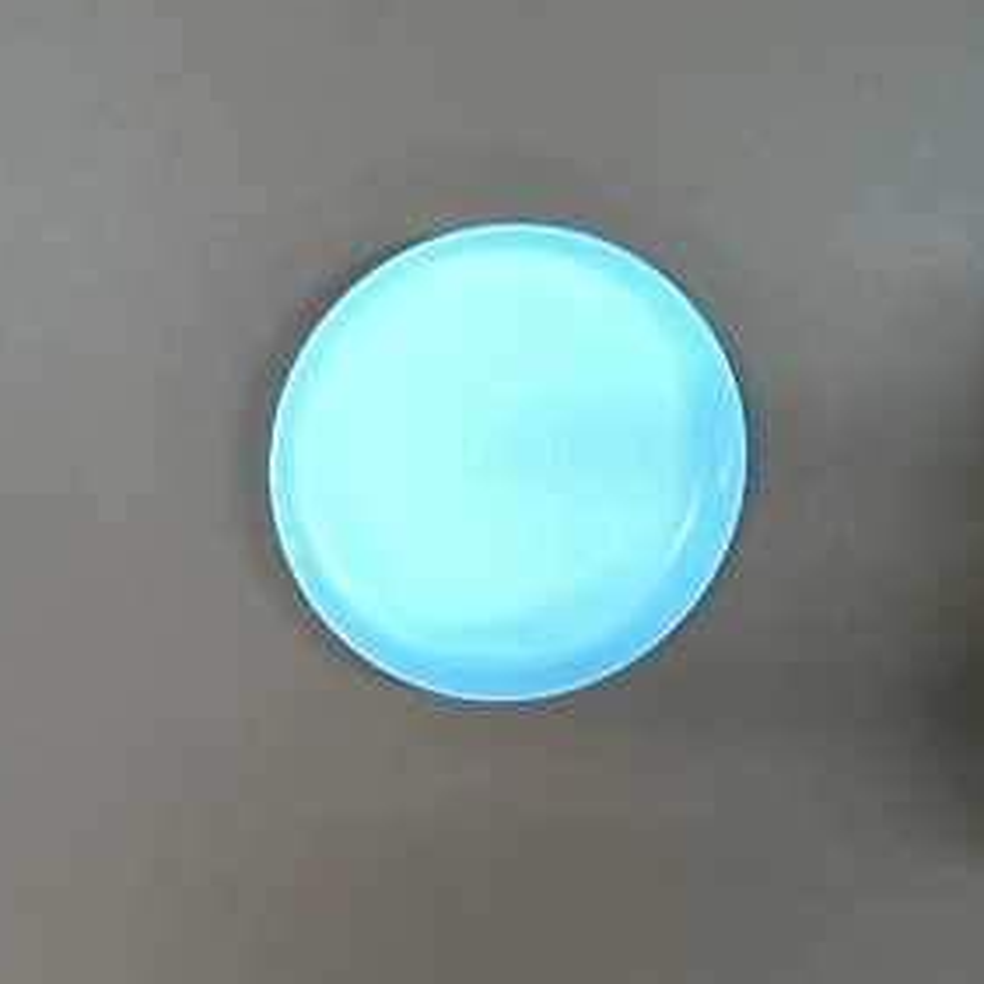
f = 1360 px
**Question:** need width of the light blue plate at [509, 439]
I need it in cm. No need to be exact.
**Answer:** Just about 18 cm.

